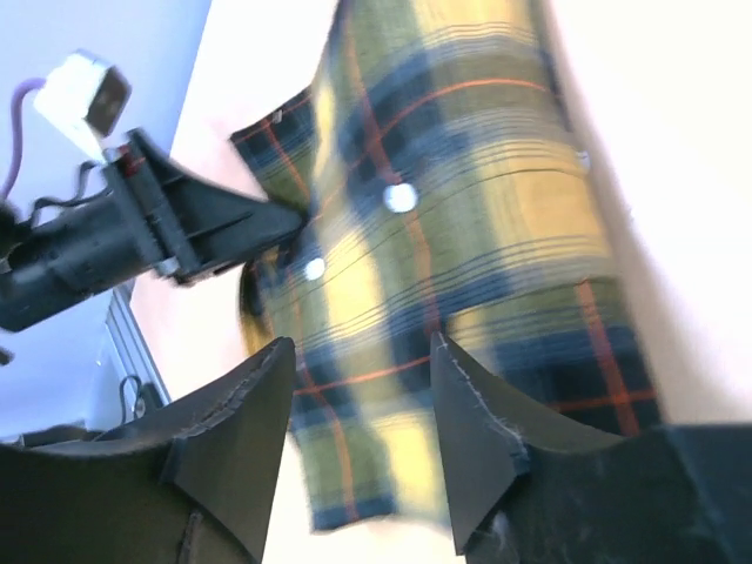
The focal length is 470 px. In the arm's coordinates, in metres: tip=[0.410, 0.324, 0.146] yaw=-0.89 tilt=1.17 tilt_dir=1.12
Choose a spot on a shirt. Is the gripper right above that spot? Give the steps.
Shirt: pixel (448, 210)
Spot straight below the gripper: (480, 341)
Gap right in the picture ≈ -0.014 m
Gap up in the picture ≈ 0.059 m
Picture right, in the arm's axes = (cos(yaw), sin(yaw)) = (cos(-0.89), sin(-0.89)) = (0.629, -0.777)
Picture up, in the arm's axes = (-sin(yaw), cos(yaw)) = (0.777, 0.629)
Move = gap right * picture right + gap up * picture up = -0.014 * (0.629, -0.777) + 0.059 * (0.777, 0.629) = (0.037, 0.048) m
Goal = tip + move = (0.410, 0.324) + (0.037, 0.048) = (0.447, 0.372) m
Length of the move = sqrt(0.037^2 + 0.048^2) = 0.061 m
Lined up (within 0.02 m)? 0.061 >= 0.02, so no
